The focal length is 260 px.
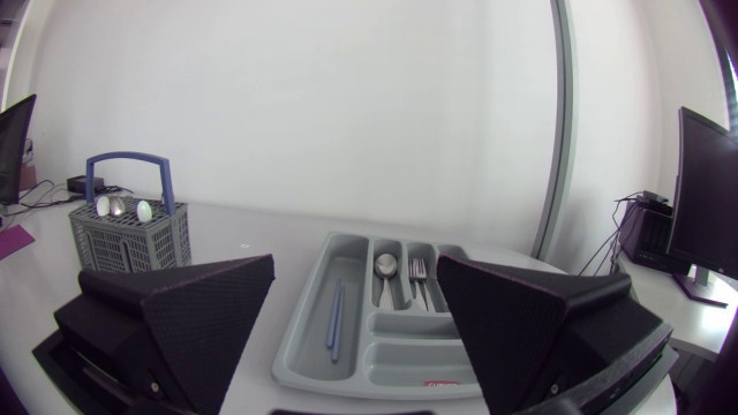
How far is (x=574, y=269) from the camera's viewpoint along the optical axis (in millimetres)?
894

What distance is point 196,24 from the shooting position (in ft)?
2.233

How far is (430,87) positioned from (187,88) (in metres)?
0.834

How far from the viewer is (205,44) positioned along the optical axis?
70.2cm

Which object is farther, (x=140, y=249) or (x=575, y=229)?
(x=575, y=229)

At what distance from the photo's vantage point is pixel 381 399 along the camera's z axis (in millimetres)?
212

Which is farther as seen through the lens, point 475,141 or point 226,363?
point 475,141

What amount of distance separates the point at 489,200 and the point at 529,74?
48.6 cm

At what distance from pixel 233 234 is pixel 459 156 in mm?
695

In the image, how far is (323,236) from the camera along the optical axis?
66.1 cm

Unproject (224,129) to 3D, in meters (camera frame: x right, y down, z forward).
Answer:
(-0.443, -0.214, 0.770)

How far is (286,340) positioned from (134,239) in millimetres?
254

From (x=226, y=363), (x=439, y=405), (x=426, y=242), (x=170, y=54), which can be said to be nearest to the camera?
(x=226, y=363)

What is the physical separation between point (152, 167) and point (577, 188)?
1.721 m

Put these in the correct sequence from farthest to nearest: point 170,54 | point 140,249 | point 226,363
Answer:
point 170,54
point 140,249
point 226,363

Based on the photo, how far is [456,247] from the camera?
20.23 inches

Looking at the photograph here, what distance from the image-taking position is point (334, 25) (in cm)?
69.9

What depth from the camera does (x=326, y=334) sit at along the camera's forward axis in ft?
1.013

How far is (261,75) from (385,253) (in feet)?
2.137

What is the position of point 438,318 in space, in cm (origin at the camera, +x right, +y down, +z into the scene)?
(10.3, 16.0, 30.0)

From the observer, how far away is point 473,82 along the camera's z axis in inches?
28.83

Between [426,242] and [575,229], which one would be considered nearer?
[426,242]

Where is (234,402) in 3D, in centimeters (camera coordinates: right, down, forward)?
(-12.3, 20.7, 17.6)
